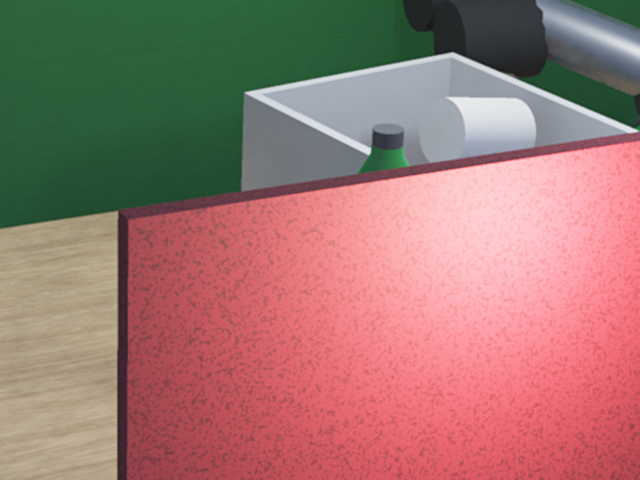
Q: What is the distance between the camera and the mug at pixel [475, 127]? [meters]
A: The camera is separated from the mug at pixel [475, 127] by 2.34 m.
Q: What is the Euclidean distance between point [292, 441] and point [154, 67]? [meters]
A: Going straight from point [292, 441] to point [154, 67] covers 1.09 m.
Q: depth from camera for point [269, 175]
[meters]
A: From the lens, point [269, 175] is about 2.40 m away.
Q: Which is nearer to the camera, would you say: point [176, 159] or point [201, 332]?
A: Of point [176, 159] and point [201, 332], nearest the camera position is point [201, 332].
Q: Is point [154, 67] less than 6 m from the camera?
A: yes
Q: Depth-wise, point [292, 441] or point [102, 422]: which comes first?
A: Between point [292, 441] and point [102, 422], the one closer to the camera is point [292, 441].
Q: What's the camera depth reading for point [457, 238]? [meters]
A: From the lens, point [457, 238] is about 1.70 m away.
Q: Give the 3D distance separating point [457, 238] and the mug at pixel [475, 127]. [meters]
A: Measured in 3D, the distance from point [457, 238] to the mug at pixel [475, 127] is 0.65 m.
